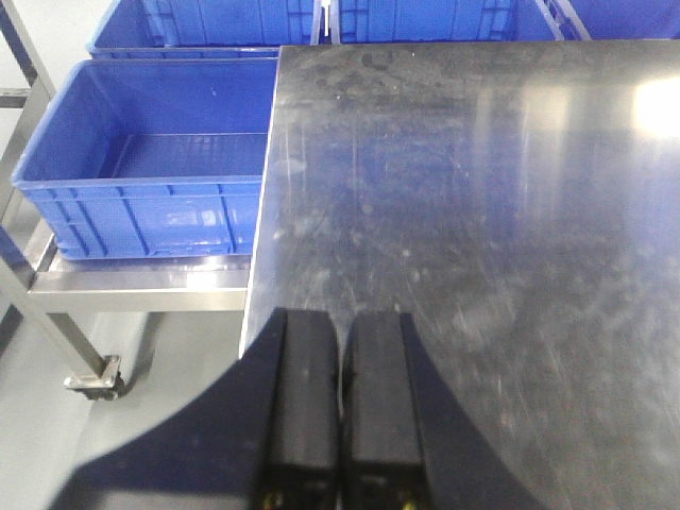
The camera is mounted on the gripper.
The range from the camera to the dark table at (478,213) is 13.3 in.
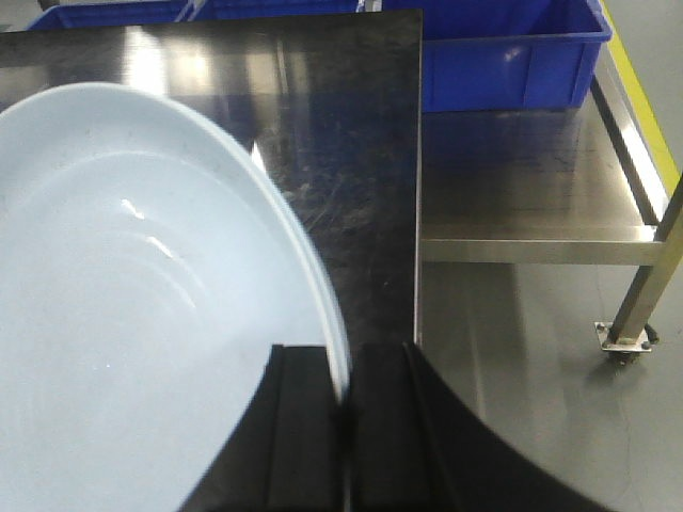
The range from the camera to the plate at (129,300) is 7.0 in.
